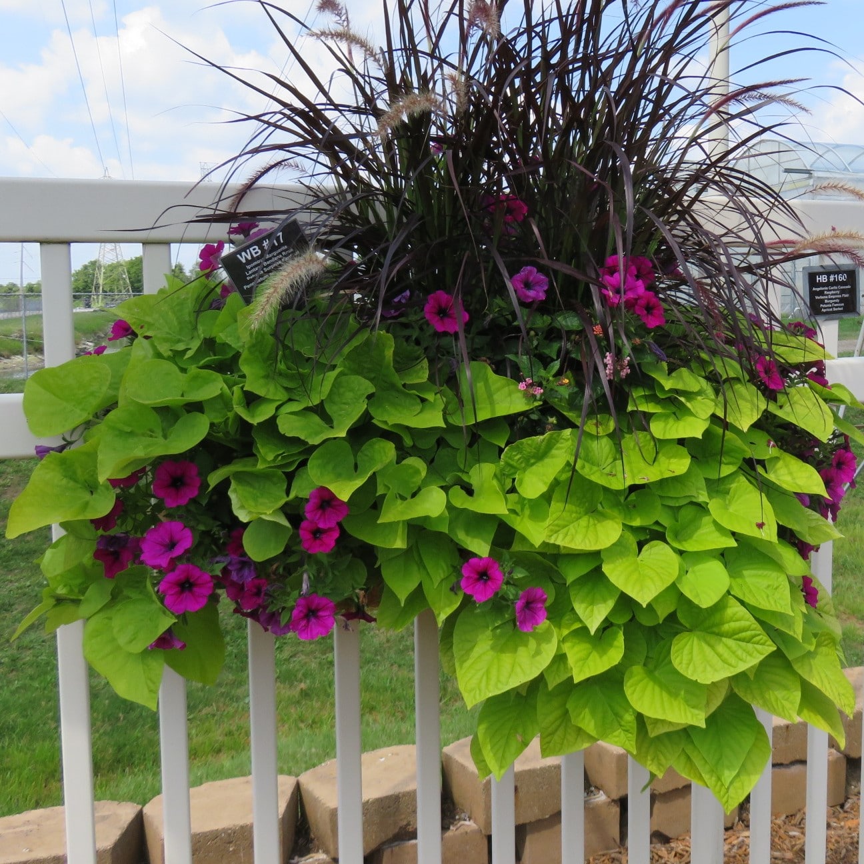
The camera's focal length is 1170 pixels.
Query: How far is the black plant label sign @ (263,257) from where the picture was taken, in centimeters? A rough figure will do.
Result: 153cm from the camera.
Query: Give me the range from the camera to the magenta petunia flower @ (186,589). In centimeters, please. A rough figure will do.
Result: I'd estimate 144cm.
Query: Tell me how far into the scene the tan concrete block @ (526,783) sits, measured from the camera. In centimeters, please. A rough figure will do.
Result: It's 237cm away.
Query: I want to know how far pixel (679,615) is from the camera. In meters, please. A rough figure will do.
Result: About 1.50m.
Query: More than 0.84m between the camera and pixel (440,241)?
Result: Yes.
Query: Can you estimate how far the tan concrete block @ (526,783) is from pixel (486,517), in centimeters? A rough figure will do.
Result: That's roughly 106cm.
